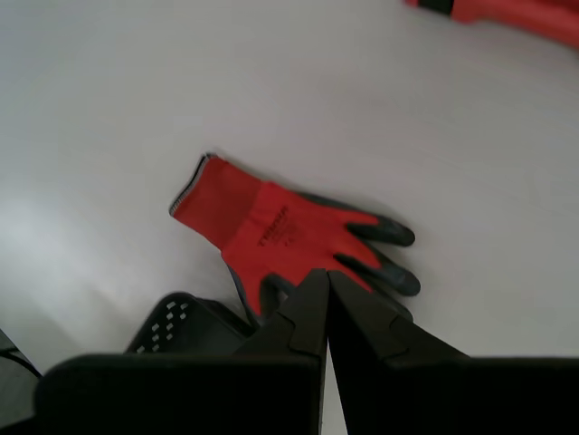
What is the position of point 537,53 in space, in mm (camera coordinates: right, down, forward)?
(216, -148, 308)

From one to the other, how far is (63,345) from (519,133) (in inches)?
19.93

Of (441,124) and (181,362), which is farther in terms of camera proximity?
(441,124)

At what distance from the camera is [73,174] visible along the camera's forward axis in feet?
1.379

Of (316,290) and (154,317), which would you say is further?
(154,317)

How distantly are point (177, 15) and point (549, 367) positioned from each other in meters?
0.496

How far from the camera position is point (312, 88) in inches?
14.07

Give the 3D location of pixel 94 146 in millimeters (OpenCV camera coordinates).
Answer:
(-242, -88, 419)

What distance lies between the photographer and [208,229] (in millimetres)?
343

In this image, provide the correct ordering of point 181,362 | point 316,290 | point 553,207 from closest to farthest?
point 181,362, point 316,290, point 553,207

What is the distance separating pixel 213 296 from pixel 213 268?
2.8 centimetres

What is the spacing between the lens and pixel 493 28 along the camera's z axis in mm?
321

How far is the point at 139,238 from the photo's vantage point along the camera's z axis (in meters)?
0.382

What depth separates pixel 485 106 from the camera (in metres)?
0.312

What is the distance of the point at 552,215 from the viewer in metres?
0.286

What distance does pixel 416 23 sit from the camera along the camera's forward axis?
34.1 centimetres

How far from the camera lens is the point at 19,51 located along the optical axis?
1.586ft

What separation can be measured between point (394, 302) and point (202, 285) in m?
0.192

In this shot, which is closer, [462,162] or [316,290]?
[316,290]

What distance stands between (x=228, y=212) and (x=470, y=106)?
245mm

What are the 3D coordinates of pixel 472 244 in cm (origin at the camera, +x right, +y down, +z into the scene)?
(15.2, 2.1, 29.9)

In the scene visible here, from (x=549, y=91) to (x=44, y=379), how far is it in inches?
15.15

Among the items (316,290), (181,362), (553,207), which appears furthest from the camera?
(553,207)
